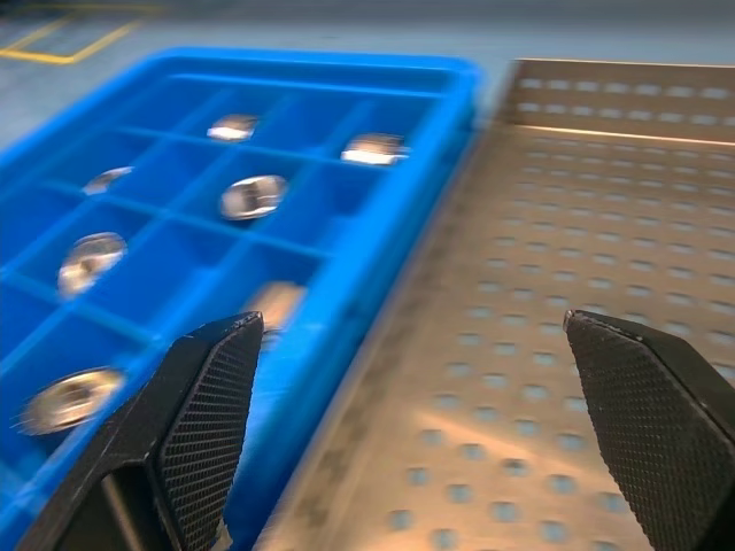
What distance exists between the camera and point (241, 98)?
328mm

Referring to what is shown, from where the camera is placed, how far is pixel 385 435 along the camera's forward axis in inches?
7.26

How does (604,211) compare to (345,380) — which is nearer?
(345,380)

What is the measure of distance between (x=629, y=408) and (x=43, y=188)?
32.5 cm

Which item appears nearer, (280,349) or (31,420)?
(280,349)

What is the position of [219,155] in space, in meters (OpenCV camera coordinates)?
(-0.087, -0.074, 0.281)

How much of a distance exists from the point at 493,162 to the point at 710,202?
123 millimetres

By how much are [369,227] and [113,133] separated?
22.8 cm

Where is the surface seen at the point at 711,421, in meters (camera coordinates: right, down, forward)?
(0.047, 0.020, 0.060)

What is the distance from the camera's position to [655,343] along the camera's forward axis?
0.248 ft

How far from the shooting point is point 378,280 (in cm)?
19.6

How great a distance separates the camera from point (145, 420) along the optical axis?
0.062 metres

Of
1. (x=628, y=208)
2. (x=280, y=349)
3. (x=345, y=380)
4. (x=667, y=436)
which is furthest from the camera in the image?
(x=628, y=208)

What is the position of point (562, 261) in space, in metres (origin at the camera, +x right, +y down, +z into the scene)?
(0.107, -0.007, 0.241)

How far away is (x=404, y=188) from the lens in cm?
20.3

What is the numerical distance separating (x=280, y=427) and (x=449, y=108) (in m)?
0.185

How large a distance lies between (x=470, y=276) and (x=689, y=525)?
0.583 feet

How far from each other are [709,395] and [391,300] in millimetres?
162

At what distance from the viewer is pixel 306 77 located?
29.8 centimetres

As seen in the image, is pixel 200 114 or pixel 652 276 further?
pixel 200 114

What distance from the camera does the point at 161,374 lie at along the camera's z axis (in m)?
0.069

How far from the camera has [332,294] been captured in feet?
0.544

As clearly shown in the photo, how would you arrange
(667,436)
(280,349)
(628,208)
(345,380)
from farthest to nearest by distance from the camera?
(628,208) > (345,380) > (280,349) > (667,436)
